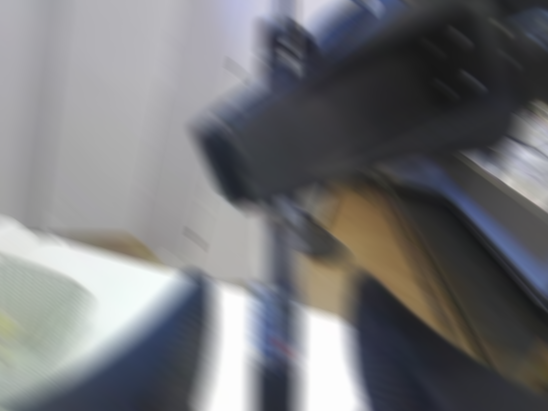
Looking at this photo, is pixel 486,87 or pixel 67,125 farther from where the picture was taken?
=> Pixel 67,125.
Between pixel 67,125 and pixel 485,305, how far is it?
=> 2.4 m.
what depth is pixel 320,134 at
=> 0.1 m.
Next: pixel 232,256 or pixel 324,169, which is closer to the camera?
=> Pixel 324,169.
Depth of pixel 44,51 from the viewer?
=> 1.5 m.
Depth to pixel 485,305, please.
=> 2.5 m.
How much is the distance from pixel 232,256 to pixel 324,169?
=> 1.7 m.
